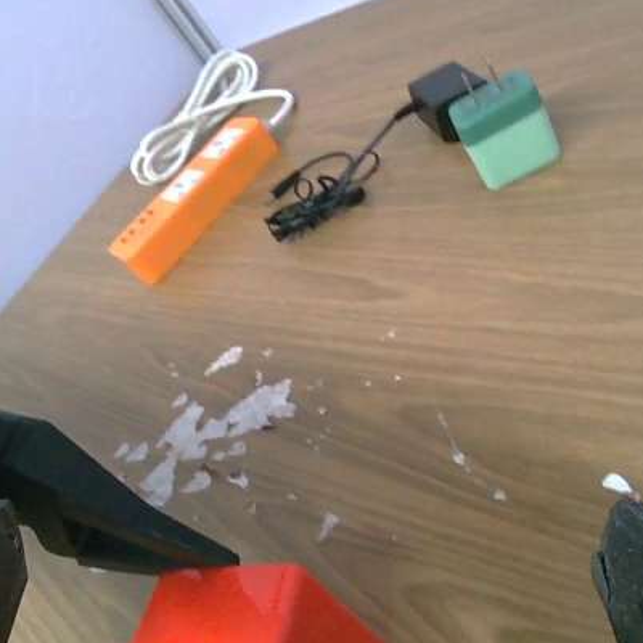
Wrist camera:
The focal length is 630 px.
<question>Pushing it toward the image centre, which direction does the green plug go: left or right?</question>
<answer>left</answer>
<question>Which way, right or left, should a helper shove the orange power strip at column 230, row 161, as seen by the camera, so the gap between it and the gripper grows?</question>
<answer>left</answer>
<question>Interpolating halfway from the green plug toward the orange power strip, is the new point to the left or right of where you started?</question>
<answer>left</answer>
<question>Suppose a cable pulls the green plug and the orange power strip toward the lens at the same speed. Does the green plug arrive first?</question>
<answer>yes</answer>
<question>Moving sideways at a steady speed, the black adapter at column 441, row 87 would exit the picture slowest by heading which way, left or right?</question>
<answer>left</answer>
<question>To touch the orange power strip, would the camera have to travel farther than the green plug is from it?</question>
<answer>yes</answer>
